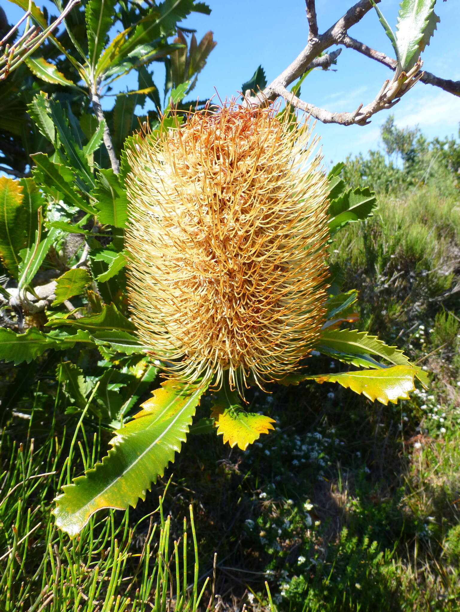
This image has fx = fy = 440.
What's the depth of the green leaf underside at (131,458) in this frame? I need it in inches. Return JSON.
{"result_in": 7.4}
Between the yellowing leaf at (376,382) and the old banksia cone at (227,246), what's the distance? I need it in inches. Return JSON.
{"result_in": 3.9}
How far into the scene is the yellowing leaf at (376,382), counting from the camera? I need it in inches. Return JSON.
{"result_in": 8.4}
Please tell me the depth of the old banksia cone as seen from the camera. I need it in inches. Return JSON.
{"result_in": 8.8}
